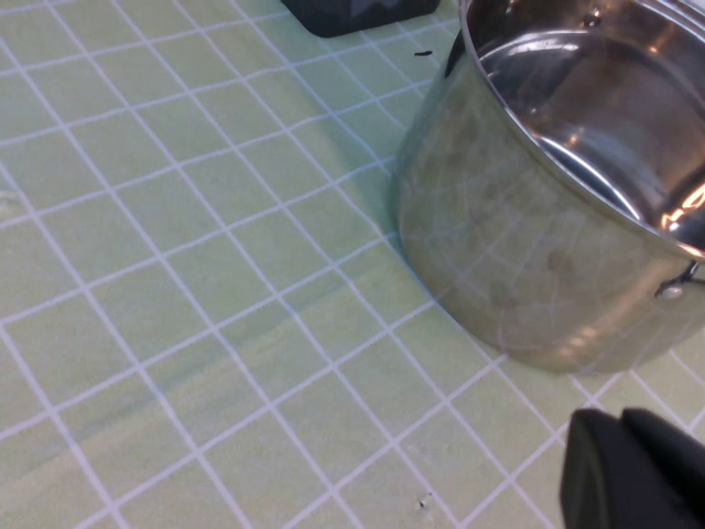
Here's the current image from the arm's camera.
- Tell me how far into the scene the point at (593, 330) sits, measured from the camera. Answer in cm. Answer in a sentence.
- In camera coordinates, the point at (593, 330) has a depth of 34.3 centimeters.
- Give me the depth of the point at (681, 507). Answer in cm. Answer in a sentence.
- The camera sees the point at (681, 507) at a depth of 8.4 centimeters.
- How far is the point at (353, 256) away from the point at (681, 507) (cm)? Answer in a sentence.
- The segment joining the point at (353, 256) and the point at (681, 507) has a length of 30.9 centimeters.
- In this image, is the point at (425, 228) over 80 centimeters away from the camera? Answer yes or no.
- no
